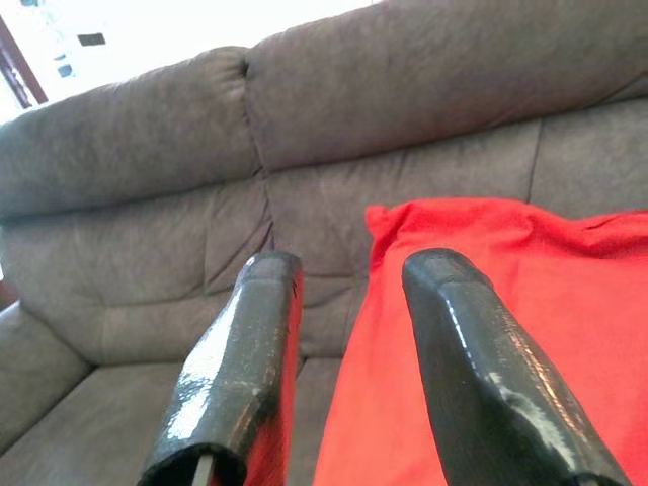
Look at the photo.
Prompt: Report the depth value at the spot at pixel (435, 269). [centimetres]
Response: Approx. 8.8 centimetres

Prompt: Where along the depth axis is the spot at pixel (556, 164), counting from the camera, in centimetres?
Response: Approx. 53.7 centimetres

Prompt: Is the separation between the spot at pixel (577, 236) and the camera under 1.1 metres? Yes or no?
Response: Yes

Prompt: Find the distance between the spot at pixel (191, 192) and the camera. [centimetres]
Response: Approx. 74.3 centimetres

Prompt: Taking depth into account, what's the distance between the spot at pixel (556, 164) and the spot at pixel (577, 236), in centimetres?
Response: Approx. 10.3 centimetres

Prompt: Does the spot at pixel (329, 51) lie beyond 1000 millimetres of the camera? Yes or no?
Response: No

